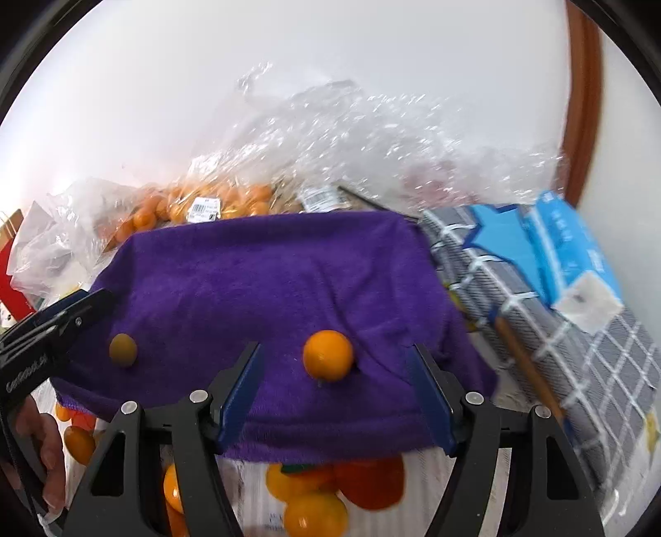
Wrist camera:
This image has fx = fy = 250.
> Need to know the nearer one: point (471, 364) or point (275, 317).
point (471, 364)
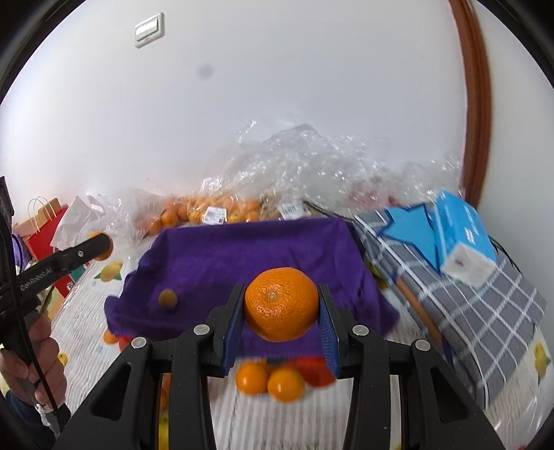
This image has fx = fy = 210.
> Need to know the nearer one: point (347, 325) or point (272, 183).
point (347, 325)
